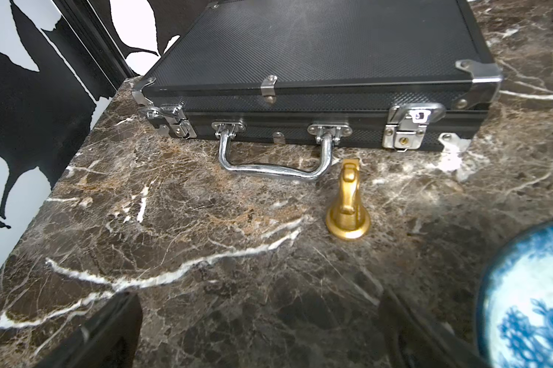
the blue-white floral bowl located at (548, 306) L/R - right
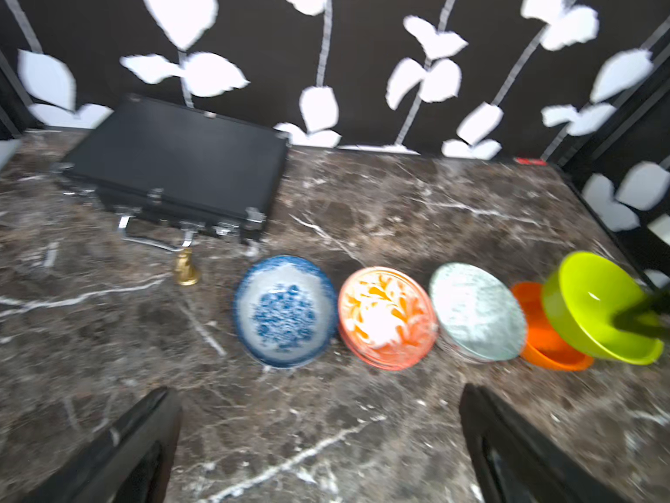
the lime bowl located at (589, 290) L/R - right
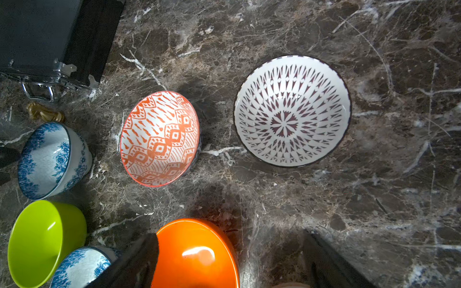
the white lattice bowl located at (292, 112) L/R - right
